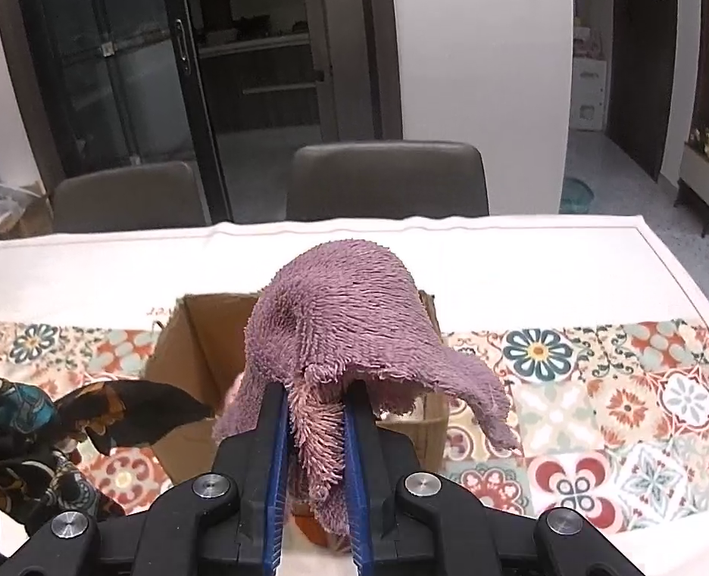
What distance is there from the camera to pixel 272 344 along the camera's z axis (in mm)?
122

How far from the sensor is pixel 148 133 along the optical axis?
1738 millimetres

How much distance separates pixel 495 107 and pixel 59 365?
1.463 metres

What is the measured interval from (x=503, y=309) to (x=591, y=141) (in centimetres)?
326.4

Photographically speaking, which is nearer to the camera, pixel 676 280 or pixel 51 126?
pixel 676 280

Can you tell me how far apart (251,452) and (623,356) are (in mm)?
571

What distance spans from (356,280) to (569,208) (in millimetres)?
1981

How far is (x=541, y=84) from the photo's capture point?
4.549 ft

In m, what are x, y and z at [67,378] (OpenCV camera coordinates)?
(-0.395, 0.130, 0.553)

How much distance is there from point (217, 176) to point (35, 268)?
107.7 cm

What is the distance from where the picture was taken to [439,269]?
706 mm

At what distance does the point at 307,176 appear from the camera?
869 mm

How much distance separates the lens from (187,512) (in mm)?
68

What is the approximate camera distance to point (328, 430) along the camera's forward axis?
0.106 metres

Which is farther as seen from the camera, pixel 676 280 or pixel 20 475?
pixel 676 280

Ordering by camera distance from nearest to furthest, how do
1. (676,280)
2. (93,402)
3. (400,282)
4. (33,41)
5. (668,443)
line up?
1. (400,282)
2. (93,402)
3. (668,443)
4. (676,280)
5. (33,41)

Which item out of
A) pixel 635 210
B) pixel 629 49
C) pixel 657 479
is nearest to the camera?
pixel 657 479

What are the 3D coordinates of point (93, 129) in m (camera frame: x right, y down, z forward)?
(-1.136, -0.696, 1.737)

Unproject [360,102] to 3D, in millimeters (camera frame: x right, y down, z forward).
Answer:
(33, -692, 1654)

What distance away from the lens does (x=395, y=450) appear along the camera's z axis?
91 mm

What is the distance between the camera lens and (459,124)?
1509 mm

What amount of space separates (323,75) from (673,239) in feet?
6.322

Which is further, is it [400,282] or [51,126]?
[51,126]
